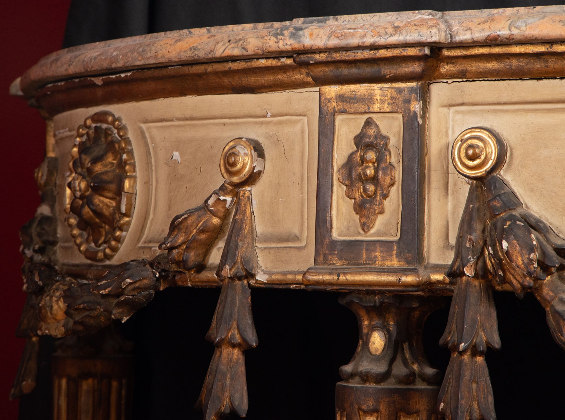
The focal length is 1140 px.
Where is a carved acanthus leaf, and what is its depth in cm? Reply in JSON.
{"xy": [367, 174], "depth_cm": 82.3}
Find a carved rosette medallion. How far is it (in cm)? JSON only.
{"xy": [100, 186], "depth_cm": 93.7}
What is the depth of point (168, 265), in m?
0.90
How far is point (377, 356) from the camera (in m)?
0.86
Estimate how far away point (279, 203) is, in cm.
86.0
